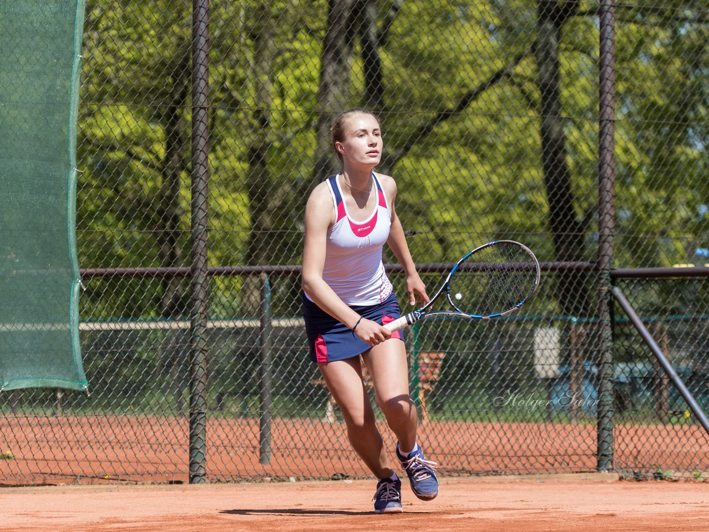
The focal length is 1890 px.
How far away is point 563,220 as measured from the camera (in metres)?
28.7

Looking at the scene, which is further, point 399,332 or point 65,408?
point 65,408

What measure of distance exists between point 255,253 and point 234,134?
279 centimetres

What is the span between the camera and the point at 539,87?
27919 mm

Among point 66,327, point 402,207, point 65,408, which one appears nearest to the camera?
point 66,327

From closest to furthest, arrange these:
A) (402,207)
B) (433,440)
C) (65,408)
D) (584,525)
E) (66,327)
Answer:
(584,525) < (66,327) < (65,408) < (433,440) < (402,207)

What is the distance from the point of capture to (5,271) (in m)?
11.9

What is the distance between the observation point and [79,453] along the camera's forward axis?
1551 centimetres

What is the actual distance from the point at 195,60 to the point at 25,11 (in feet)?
4.45

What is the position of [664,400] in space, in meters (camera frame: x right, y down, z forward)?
(2.74, 1.19, 16.76)

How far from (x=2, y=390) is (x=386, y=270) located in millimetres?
3514

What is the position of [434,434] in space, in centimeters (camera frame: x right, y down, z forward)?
(74, 157, 1761)

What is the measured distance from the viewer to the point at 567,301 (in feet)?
53.8

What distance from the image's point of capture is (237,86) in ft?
86.5

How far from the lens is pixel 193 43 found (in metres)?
13.1

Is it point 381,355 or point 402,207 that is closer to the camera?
point 381,355

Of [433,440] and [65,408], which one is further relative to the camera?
[433,440]

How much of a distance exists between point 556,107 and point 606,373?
16.4 meters

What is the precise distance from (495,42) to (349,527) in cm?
2228

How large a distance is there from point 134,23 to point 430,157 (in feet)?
62.7

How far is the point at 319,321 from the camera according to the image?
355 inches

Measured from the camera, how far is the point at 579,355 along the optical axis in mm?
16212

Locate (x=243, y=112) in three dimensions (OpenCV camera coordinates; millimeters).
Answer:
(-1611, -2218, 27352)
